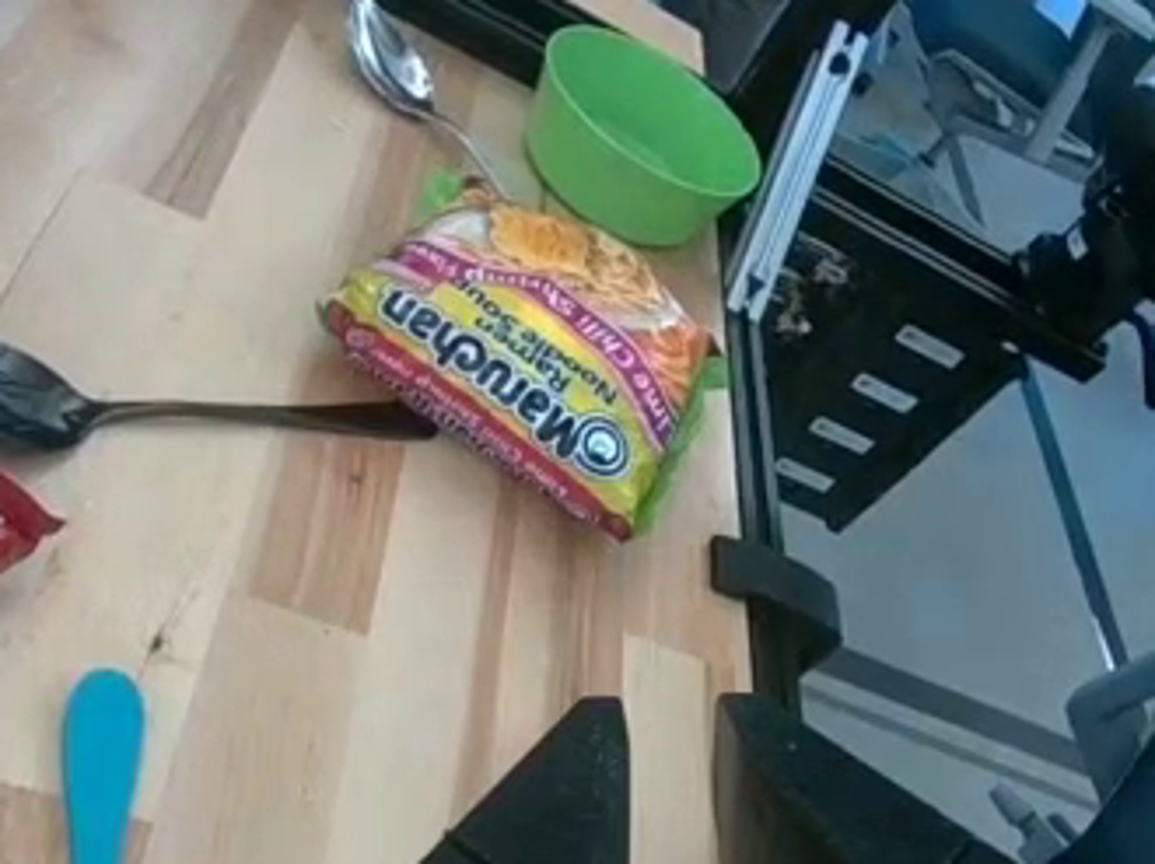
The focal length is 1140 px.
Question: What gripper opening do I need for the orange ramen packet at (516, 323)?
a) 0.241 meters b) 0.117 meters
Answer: b)

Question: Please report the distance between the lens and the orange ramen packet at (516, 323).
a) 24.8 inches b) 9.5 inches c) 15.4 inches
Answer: c)

